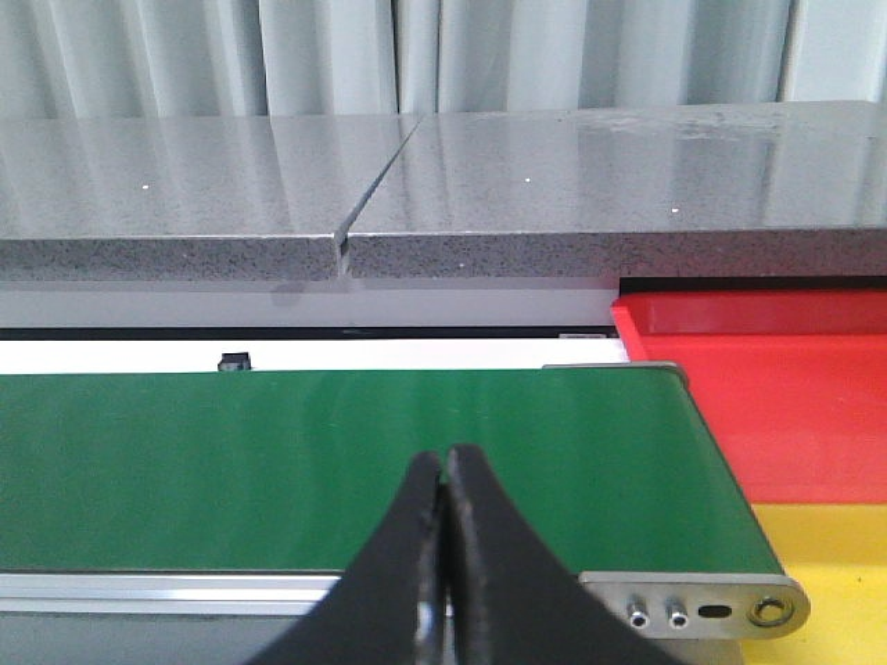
the yellow tray at pixel (829, 546) along-axis offset from the jaw tips (mm) ... 176
wrist frame vert delta from the gripper axis to the yellow tray at pixel (829, 546) (mm; count down as positive) ... 150
the yellow tray at pixel (829, 546) L/R of the fingertips ... right
